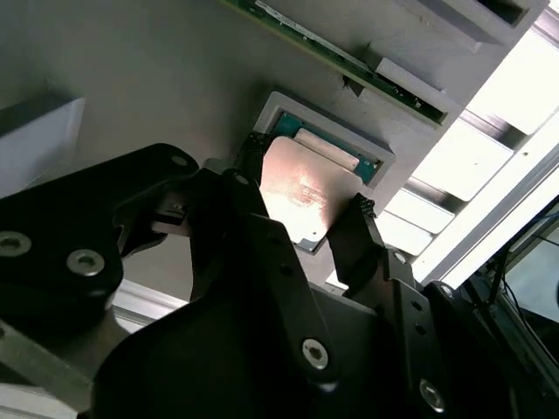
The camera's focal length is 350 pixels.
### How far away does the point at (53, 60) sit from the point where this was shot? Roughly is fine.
I'd say 14 centimeters.

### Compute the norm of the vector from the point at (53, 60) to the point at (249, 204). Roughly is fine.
About 10 centimeters, straight-line.

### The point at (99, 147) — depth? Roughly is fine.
Looks like 15 centimeters.

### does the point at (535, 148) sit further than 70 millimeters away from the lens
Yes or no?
Yes

